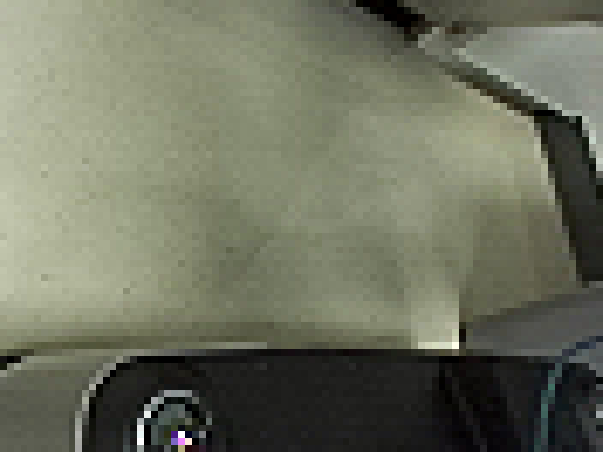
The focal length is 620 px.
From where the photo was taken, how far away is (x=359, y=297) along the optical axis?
3.091 feet

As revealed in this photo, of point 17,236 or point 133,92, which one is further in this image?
point 133,92

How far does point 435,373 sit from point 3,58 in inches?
22.67

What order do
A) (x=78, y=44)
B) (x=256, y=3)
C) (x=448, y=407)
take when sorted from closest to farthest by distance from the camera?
(x=448, y=407)
(x=78, y=44)
(x=256, y=3)

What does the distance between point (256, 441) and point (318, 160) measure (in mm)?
625

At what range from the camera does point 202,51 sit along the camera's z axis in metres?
0.885

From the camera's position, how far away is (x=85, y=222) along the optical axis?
686 millimetres

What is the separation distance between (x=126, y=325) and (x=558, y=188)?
114.5cm

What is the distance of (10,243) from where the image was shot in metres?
0.625

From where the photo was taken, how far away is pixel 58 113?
70.7 cm

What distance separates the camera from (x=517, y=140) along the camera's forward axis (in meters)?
1.462

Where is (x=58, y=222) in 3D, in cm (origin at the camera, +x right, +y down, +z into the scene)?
(-26.6, -0.4, 66.5)

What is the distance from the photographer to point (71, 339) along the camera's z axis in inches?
24.93

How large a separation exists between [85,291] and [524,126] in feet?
3.874

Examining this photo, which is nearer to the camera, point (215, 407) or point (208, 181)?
point (215, 407)

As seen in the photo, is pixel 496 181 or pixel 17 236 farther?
pixel 496 181

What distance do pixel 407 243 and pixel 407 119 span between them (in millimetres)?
262

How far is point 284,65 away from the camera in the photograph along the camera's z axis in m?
0.998

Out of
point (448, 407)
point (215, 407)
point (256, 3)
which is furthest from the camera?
point (256, 3)

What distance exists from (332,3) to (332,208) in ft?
1.409

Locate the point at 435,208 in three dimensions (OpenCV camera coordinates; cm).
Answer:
(24.2, -3.2, 115.0)

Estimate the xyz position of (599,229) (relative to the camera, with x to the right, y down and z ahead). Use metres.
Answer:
(0.657, 0.006, 1.415)

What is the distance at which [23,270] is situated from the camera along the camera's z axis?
62.6 centimetres
